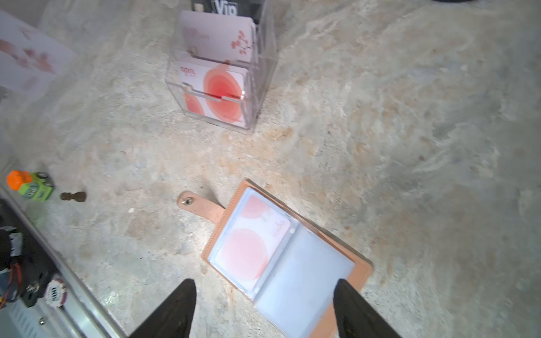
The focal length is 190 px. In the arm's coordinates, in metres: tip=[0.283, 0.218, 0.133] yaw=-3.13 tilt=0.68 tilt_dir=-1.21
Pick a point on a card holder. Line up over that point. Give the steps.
Card holder: pixel (310, 275)
Spot straight below the gripper: (292, 247)
Gap right in the image ≈ 0.018 m
Gap up in the image ≈ -0.025 m
Image right, in the arm's axes = (cos(yaw), sin(yaw)) = (cos(-3.13), sin(-3.13)) = (-1.000, -0.012)
Image up, in the arm's axes = (-sin(yaw), cos(yaw)) = (0.012, -1.000)
Move = gap right * image right + gap up * image up = 0.018 * (-1.000, -0.012) + (-0.025) * (0.012, -1.000) = (-0.018, 0.025) m
Goal = tip + move = (0.283, 0.218) + (-0.018, 0.025) = (0.265, 0.243) m
Distance to move = sqrt((-0.018)^2 + 0.025^2) = 0.031 m
Already lined up (within 0.02 m)? 0.031 >= 0.02, so no
